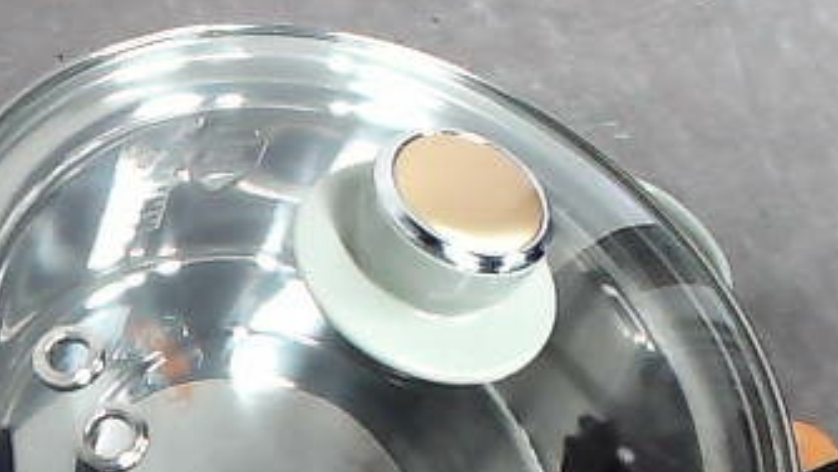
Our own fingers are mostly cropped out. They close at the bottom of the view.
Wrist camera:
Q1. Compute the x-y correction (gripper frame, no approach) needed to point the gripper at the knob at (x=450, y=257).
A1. 1.4 inches right / 0.9 inches down

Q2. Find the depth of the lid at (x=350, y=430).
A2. ~16.3 inches

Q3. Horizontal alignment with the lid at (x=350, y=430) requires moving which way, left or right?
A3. right

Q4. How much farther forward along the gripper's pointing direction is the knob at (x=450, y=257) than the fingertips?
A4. ~4.8 inches

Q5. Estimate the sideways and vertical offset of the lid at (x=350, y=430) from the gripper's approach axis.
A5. 0.8 inches right / 5.5 inches down

